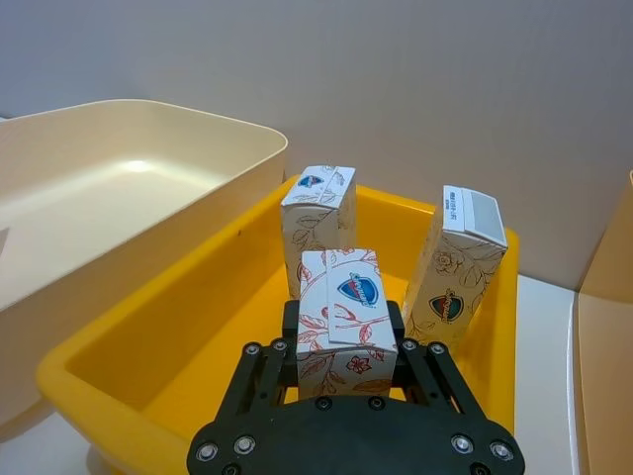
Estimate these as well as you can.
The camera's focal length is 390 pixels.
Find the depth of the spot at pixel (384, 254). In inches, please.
The spot at pixel (384, 254) sits about 12.9in away.

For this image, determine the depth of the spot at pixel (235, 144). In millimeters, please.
Around 425mm.

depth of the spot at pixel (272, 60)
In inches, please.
That's 14.8in.

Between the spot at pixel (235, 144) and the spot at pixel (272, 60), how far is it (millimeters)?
That's roughly 97mm.

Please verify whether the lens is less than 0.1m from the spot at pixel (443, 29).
No.

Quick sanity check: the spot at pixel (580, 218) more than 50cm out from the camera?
No.

